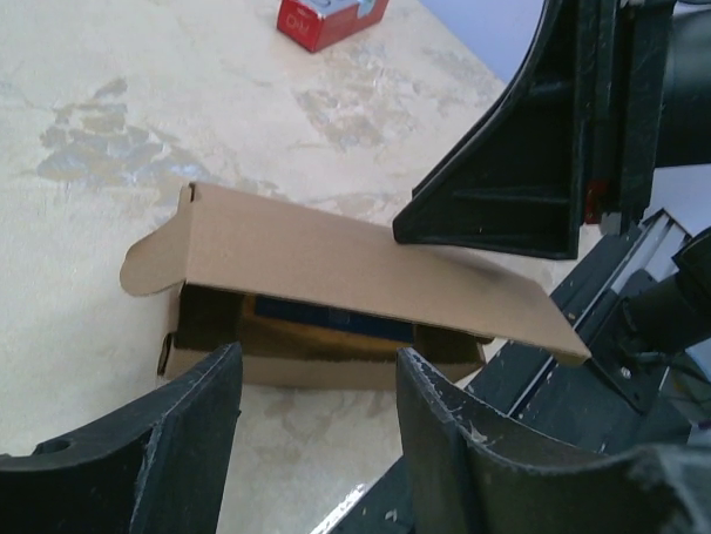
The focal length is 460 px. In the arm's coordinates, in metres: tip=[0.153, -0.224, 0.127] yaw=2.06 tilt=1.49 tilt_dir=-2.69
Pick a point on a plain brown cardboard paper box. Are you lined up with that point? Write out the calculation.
Plain brown cardboard paper box: pixel (235, 248)
Spot straight below the gripper: (235, 455)
Offset right in the image ≈ -0.031 m
Offset up in the image ≈ 0.035 m
Image right, in the arm's axes = (cos(yaw), sin(yaw)) = (cos(2.06), sin(2.06)) = (-0.470, 0.883)
Image up, in the arm's axes = (-sin(yaw), cos(yaw)) = (-0.883, -0.470)
Move = offset right × image right + offset up × image up = -0.031 × (-0.470, 0.883) + 0.035 × (-0.883, -0.470) = (-0.016, -0.044) m
New position = tip + move = (0.153, -0.224) + (-0.016, -0.044) = (0.137, -0.268) m
Length of the move = √((-0.016)² + (-0.044)²) = 0.047 m
Lined up (within 0.02 m)? 0.047 ≥ 0.02, so no
